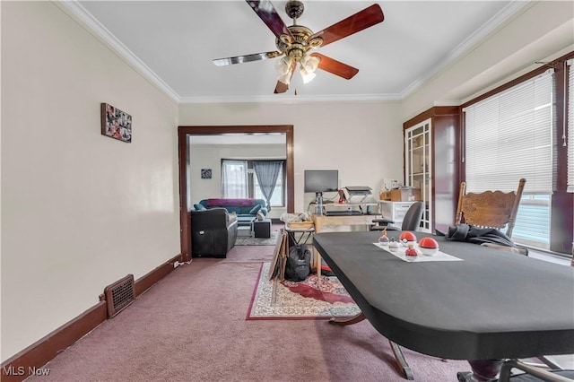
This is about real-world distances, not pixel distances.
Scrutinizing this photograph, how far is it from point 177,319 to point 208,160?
6317mm

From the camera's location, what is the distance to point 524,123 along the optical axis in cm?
217

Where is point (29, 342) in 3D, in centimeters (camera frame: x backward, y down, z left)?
(-156, 95, 162)

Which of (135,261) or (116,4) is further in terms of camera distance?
(135,261)

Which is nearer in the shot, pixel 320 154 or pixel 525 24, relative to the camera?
pixel 525 24

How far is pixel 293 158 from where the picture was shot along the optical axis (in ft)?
12.7

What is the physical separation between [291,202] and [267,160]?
14.9ft

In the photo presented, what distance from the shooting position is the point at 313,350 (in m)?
1.75

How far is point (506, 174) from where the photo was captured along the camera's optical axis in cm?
236

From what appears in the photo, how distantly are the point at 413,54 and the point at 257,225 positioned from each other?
436cm

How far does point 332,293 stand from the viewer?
2643 mm

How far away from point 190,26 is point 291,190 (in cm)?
240

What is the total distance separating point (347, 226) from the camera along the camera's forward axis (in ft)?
13.1

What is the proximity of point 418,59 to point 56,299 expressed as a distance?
3929mm

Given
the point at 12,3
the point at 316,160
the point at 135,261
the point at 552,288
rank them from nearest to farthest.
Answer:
the point at 552,288 → the point at 12,3 → the point at 135,261 → the point at 316,160

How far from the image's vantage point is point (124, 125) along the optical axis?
8.23ft

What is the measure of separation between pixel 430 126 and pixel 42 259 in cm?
392

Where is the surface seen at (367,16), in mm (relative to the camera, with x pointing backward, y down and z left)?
(-1513, -1063, -489)

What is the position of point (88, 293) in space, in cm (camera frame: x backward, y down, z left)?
(-204, 85, 164)

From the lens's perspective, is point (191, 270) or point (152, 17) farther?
point (191, 270)

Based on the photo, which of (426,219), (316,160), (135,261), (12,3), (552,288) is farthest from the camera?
(316,160)

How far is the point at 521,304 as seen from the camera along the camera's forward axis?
733 mm

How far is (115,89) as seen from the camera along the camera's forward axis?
7.95ft
